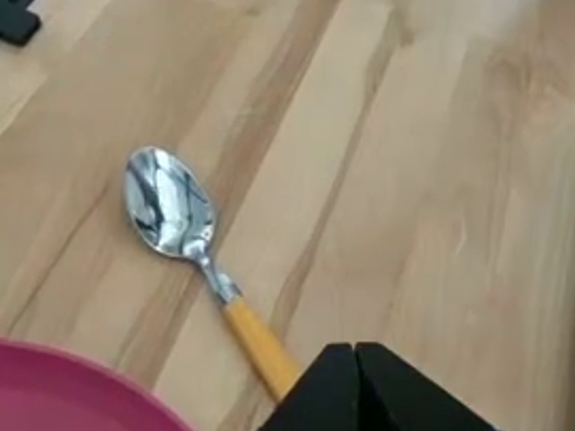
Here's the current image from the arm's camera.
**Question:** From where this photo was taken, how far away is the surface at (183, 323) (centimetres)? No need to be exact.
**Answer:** Roughly 33 cm from the viewpoint.

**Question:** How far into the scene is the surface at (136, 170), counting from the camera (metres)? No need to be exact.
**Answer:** About 0.35 m from the camera.

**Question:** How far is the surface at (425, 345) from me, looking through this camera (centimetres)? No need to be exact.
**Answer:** It's roughly 33 cm from the lens.

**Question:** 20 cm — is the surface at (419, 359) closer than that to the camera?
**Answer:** No

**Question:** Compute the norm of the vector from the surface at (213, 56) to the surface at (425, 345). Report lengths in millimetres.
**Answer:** The distance is about 227 mm.

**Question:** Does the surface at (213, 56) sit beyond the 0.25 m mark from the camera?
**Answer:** Yes

